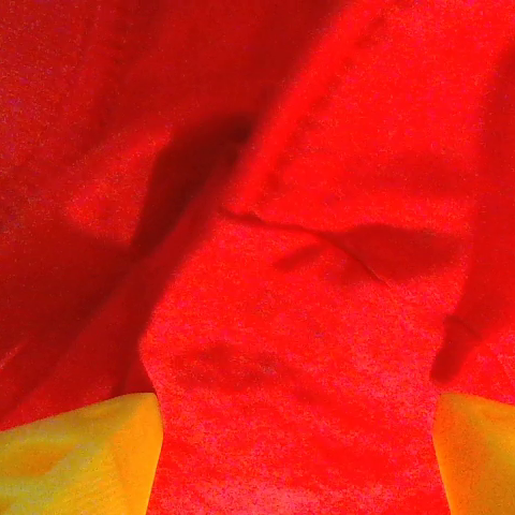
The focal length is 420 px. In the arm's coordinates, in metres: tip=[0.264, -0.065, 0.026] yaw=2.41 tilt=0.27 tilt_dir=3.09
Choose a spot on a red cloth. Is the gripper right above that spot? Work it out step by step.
Red cloth: at (141, 179)
Going straight down, the gripper lands at: (294, 409)
Offset right in the picture ≈ -0.028 m
Offset up in the picture ≈ 0.053 m
Picture right, in the arm's axes = (cos(yaw), sin(yaw)) = (cos(2.41), sin(2.41)) = (-0.744, 0.668)
Picture up, in the arm's axes = (-sin(yaw), cos(yaw)) = (-0.668, -0.744)
Move = offset right * picture right + offset up * picture up = -0.028 * (-0.744, 0.668) + 0.053 * (-0.668, -0.744) = (-0.015, -0.058) m
New position = tip + move = (0.264, -0.065) + (-0.015, -0.058) = (0.249, -0.123) m
Length of the move = sqrt((-0.015)^2 + (-0.058)^2) = 0.060 m
Lined up (within 0.02 m)? 0.060 >= 0.02, so no
